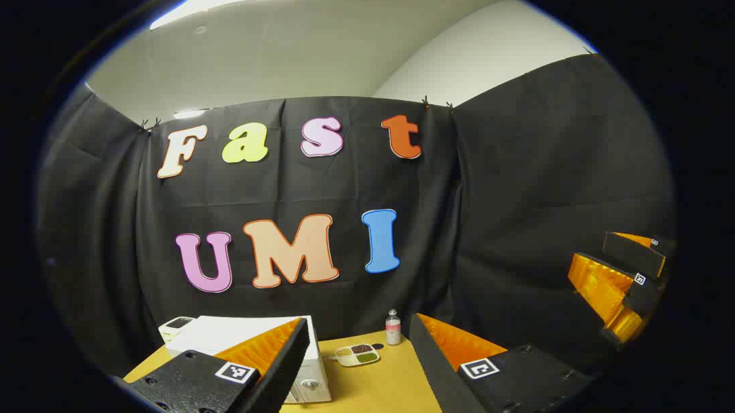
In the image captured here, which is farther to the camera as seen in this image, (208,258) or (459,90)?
(459,90)

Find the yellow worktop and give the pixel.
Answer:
(387, 393)

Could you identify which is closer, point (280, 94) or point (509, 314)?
point (509, 314)

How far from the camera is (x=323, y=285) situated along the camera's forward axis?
2.557 ft

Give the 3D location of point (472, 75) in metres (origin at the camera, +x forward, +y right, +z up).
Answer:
(1.056, 0.713, 1.011)

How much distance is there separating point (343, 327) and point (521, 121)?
1.269m

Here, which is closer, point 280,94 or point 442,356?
point 442,356

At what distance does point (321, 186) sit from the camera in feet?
2.793

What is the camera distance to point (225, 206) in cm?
75.2

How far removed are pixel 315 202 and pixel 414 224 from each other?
17.11 inches

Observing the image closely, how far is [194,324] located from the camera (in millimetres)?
387

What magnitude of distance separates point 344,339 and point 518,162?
1129 millimetres

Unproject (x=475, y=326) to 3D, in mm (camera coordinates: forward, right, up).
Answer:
(811, 553, -654)

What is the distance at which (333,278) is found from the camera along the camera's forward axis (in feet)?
2.590

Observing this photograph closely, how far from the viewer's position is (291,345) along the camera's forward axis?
9.2 centimetres

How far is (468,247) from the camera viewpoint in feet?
3.058

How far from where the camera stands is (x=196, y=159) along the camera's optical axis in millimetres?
756

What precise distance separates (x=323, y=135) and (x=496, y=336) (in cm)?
135.4
